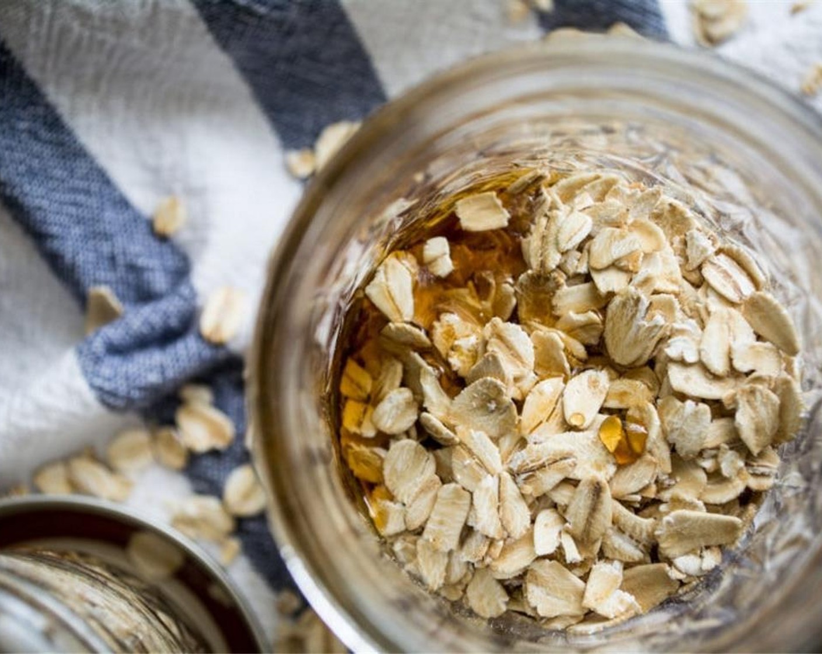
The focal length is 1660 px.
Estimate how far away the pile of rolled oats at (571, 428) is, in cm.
20.9
